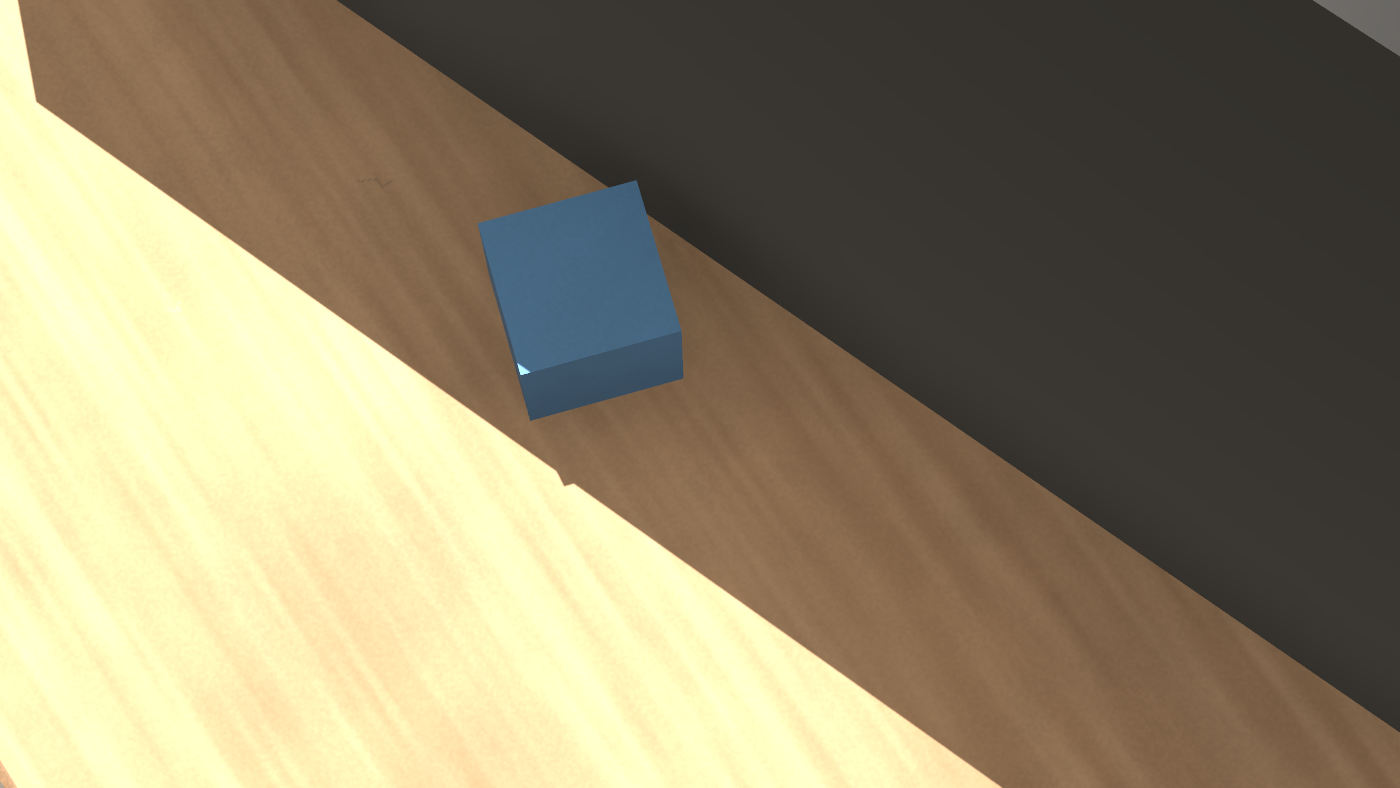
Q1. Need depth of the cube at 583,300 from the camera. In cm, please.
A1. 52.7 cm

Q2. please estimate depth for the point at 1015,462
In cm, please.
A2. 54.4 cm

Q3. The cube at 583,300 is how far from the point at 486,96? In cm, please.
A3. 5.5 cm

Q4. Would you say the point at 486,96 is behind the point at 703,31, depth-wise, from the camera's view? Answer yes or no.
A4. yes

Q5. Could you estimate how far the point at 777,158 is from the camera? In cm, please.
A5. 48.8 cm

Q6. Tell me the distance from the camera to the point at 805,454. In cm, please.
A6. 54.8 cm

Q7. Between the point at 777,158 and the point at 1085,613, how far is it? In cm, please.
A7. 10.4 cm

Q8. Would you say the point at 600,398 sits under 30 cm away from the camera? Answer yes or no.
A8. no

